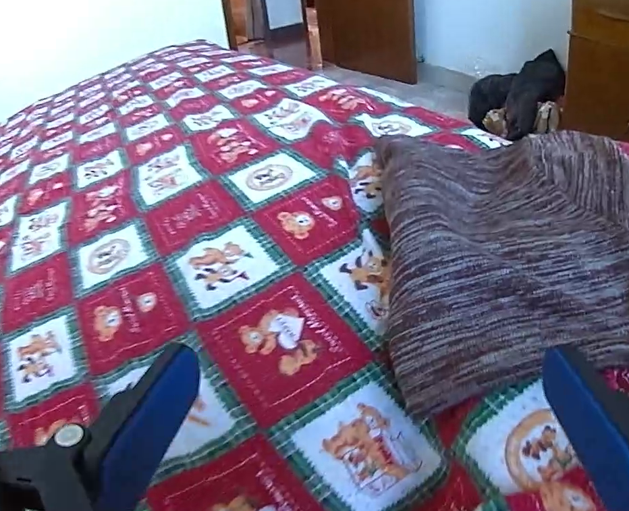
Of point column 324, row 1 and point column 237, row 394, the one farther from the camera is point column 324, row 1.
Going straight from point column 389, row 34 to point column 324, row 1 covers 72 centimetres.
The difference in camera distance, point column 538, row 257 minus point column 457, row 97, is -178 centimetres.
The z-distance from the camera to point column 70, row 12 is 168 centimetres.
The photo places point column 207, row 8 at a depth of 210 centimetres.
